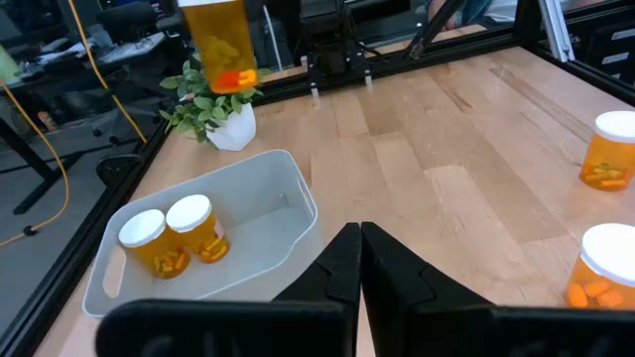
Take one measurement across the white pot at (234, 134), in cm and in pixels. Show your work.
True size ≈ 7.7 cm
Edges: (217, 146), (254, 117)
Size in pixels = √((254 - 217)² + (146 - 117)²) = 47 px
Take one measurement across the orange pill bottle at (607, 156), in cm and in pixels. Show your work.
True size ≈ 7.5 cm
Edges: (607, 112), (607, 189)
Size in pixels = 189 - 112 = 77 px
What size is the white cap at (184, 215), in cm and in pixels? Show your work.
True size ≈ 4.6 cm
Edges: (169, 226), (208, 199)
Size in pixels = √((208 - 169)² + (226 - 199)²) = 47 px
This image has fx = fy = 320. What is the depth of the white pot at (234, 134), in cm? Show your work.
Distance = focal length × true size / size in pixels = 320 × 7.7 / 47 = 52.4 cm
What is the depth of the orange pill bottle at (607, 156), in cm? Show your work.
Distance = focal length × true size / size in pixels = 320 × 7.5 / 77 = 31.2 cm
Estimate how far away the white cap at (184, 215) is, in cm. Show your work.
Distance = focal length × true size / size in pixels = 320 × 4.6 / 47 = 31.3 cm
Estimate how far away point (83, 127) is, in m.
2.985
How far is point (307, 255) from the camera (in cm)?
27.3
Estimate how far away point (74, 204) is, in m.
2.069
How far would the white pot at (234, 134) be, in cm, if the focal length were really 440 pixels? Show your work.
Distance = focal length × true size / size in pixels = 440 × 7.7 / 47 = 72.1 cm
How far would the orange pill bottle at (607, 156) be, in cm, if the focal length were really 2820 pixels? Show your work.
Distance = focal length × true size / size in pixels = 2820 × 7.5 / 77 = 274.7 cm
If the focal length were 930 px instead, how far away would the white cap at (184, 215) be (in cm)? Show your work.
Distance = focal length × true size / size in pixels = 930 × 4.6 / 47 = 91.0 cm
